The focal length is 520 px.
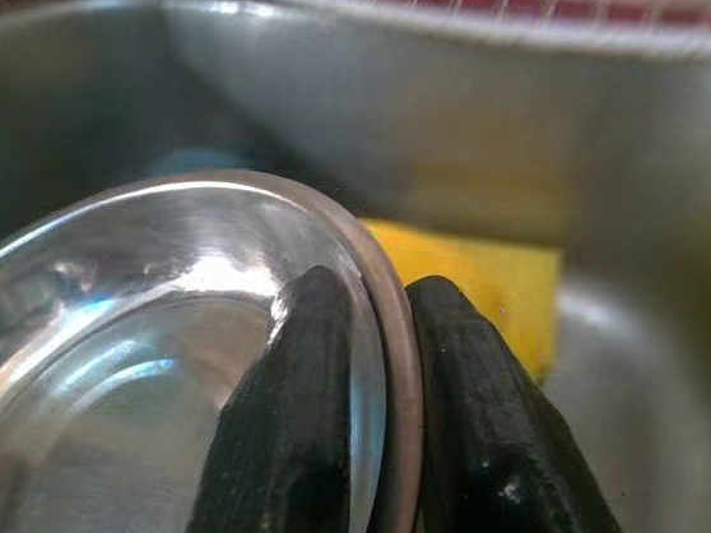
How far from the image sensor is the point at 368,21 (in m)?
0.23

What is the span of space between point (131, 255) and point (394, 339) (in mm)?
114

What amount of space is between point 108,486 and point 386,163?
200mm

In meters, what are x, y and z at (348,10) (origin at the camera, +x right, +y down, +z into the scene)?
(-0.003, -0.116, 0.230)

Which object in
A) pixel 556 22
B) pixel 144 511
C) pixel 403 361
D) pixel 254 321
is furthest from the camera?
pixel 556 22

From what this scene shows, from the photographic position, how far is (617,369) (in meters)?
0.26

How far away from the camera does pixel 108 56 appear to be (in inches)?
10.88

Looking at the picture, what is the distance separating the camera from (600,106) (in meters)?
0.22

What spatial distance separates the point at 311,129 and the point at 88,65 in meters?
0.13

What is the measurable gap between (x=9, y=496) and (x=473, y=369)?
5.39 inches

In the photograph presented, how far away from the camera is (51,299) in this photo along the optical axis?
16.3 cm

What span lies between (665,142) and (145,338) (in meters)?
0.21

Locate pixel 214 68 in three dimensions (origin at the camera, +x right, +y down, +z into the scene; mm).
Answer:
(-77, -109, 278)

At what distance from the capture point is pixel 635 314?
0.864 feet

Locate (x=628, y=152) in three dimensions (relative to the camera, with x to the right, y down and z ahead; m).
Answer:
(0.117, -0.049, 0.223)

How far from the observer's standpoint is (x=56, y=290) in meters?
0.16

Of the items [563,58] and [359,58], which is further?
[359,58]

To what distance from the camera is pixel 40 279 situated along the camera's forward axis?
16.0 cm

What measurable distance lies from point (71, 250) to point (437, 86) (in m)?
0.17

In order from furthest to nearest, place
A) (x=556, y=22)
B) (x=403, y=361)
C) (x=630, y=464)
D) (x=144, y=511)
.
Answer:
(x=630, y=464)
(x=556, y=22)
(x=144, y=511)
(x=403, y=361)

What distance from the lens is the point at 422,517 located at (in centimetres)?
7.3

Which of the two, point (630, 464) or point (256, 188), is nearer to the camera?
point (256, 188)
